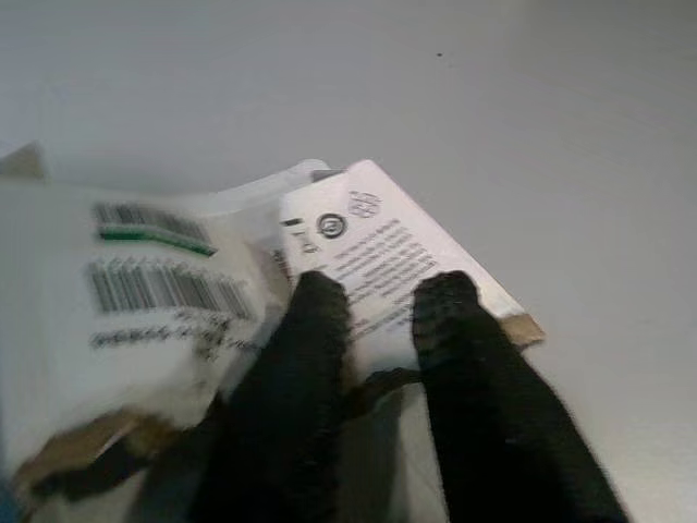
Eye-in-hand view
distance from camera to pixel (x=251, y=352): 90 millimetres.
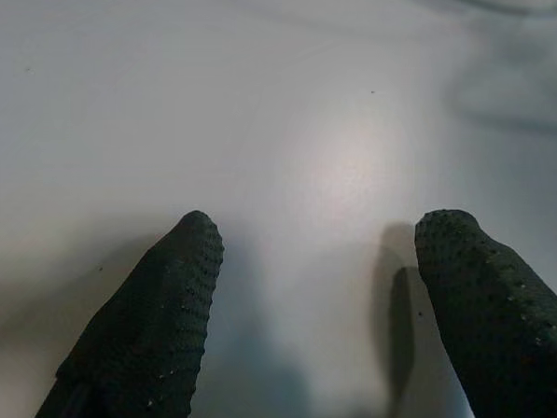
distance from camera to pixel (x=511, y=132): 133 millimetres.
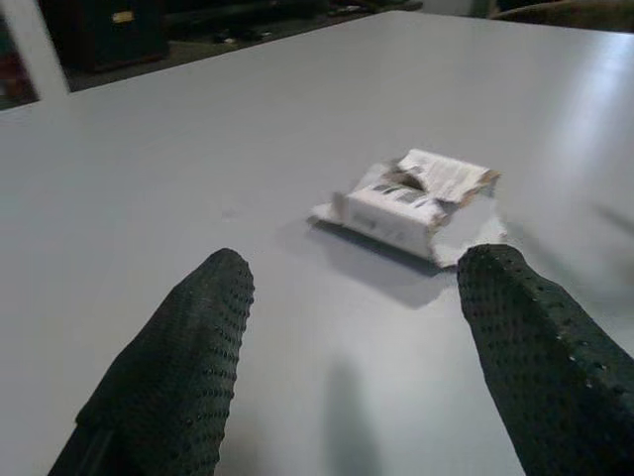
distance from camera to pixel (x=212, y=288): 78 millimetres.
